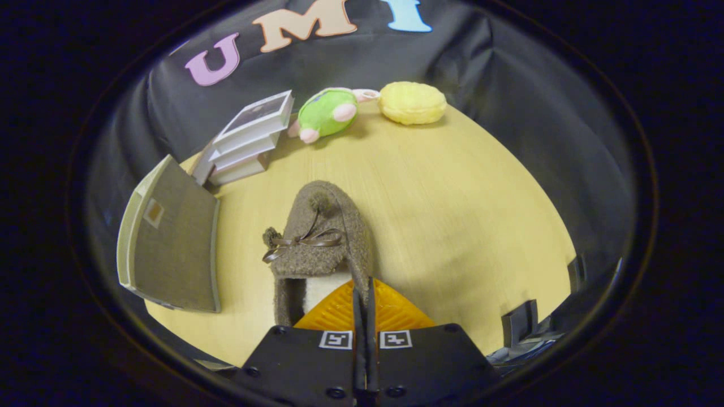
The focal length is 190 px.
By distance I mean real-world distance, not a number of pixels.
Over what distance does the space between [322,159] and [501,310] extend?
432mm

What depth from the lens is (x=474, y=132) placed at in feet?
1.196

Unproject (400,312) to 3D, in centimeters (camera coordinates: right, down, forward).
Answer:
(2.0, 6.8, 9.2)

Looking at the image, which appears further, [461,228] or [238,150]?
[238,150]

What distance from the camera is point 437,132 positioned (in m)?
0.369

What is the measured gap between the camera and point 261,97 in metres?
0.541

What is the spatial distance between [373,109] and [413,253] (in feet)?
1.486

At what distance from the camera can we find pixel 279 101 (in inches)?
13.85

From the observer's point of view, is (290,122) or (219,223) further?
(290,122)

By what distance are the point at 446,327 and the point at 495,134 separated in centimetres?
80.4

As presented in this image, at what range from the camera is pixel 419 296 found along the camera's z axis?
20.1cm

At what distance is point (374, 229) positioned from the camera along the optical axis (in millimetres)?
264

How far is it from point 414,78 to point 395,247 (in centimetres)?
73.7

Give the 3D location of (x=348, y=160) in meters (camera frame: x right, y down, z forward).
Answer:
(-0.034, -0.110, 0.343)

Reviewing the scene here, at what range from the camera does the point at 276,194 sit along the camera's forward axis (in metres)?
0.318

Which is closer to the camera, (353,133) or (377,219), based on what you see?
(377,219)

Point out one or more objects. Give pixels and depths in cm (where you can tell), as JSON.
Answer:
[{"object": "green plush toy", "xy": [328, 113], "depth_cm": 31.4}, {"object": "brown fuzzy shoe", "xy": [322, 226]}, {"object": "grey fabric storage box", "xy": [175, 249]}, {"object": "light wooden table", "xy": [464, 215], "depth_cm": 25.9}, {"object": "yellow plush cushion", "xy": [412, 102], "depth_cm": 33.5}]

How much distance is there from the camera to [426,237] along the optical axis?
0.813 ft
